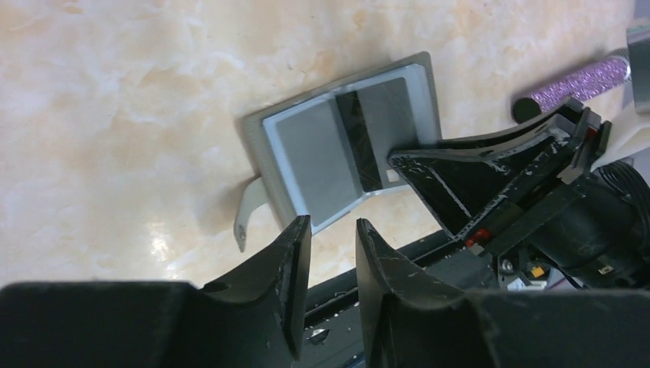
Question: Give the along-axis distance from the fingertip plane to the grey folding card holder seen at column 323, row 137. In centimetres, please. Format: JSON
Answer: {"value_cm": 10.7}

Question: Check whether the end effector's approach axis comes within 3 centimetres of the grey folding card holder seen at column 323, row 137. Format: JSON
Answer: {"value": false}

